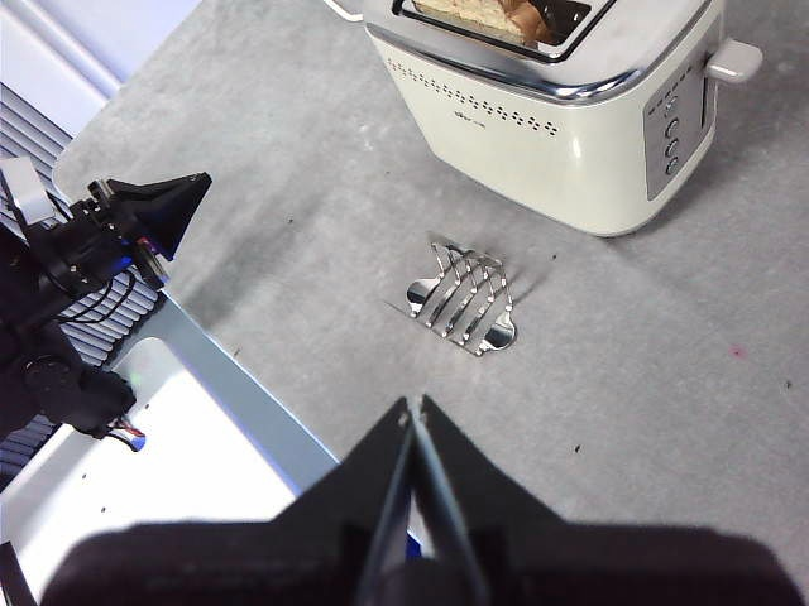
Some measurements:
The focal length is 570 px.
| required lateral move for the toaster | right |
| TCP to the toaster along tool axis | 258 mm |
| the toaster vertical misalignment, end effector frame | up 48 mm |
